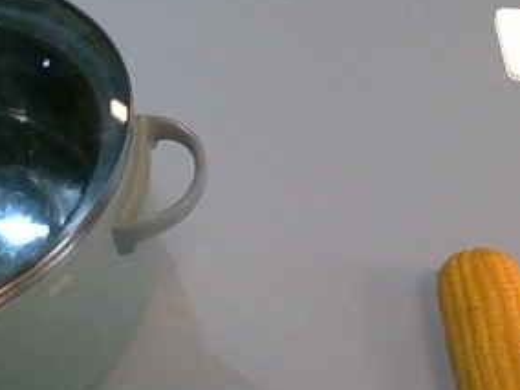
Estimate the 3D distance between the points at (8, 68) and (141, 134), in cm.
11.4
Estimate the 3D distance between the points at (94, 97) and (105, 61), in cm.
2.2
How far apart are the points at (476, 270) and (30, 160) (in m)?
0.26
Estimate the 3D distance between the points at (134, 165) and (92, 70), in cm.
8.2
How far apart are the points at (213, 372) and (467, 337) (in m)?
0.16
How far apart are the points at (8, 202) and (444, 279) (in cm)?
33.0
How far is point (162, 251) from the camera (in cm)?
34.8
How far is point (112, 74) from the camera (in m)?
0.38
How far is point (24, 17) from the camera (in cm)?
41.2
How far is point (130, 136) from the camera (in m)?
0.35
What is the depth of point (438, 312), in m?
0.42
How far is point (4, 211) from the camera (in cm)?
55.8
